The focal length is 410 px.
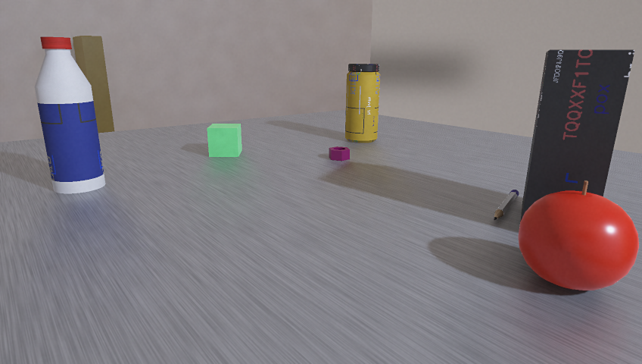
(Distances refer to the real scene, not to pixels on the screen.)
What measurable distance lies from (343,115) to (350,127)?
0.404m

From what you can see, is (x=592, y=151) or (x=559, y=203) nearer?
(x=559, y=203)

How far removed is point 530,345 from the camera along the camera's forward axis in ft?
0.814

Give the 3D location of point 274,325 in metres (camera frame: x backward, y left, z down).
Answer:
(-0.264, 0.030, 0.092)

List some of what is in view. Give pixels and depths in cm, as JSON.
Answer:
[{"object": "jar", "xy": [362, 102], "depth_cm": 80.3}, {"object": "nut", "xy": [339, 153], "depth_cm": 68.3}, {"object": "box", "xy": [576, 121], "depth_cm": 36.3}, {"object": "bottle", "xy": [68, 120], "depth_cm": 48.9}]

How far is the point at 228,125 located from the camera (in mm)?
717

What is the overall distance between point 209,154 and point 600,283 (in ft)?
1.897

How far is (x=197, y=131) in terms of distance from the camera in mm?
941

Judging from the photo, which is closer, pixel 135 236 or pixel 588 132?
pixel 588 132

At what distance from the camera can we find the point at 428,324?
26.7 centimetres

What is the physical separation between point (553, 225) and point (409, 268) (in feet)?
0.361

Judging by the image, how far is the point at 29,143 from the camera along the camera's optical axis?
0.796m

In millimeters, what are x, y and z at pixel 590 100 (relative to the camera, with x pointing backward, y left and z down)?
(-354, -231, -70)

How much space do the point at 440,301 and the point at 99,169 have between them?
1.480 ft

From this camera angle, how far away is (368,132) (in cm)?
82.1

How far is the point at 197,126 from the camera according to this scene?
3.322 feet

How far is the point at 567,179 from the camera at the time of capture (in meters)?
0.377

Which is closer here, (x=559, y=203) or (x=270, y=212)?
(x=559, y=203)
